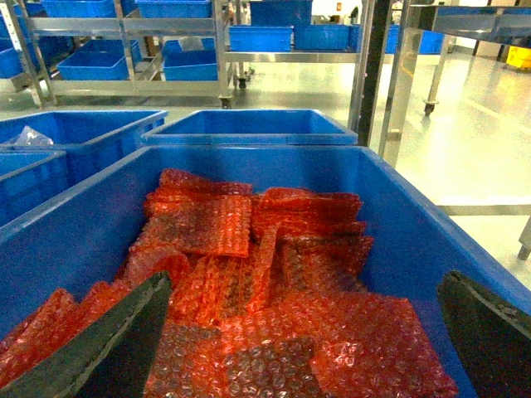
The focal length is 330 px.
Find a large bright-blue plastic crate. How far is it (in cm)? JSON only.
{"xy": [264, 126], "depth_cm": 95.8}
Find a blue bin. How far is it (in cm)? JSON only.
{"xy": [34, 177], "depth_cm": 42.7}
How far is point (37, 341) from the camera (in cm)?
22.5
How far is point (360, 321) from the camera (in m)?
0.245
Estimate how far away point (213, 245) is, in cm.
37.3
